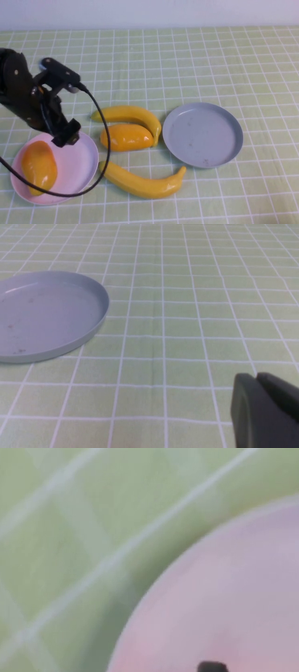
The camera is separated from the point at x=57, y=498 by 23 centimetres.
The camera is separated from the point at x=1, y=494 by 24 centimetres.
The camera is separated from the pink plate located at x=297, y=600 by 21 centimetres.
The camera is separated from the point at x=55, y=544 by 24 centimetres.
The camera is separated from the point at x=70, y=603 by 24 centimetres.
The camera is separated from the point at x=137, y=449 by 22 centimetres.
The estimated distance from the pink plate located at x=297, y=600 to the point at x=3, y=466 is 15 centimetres.
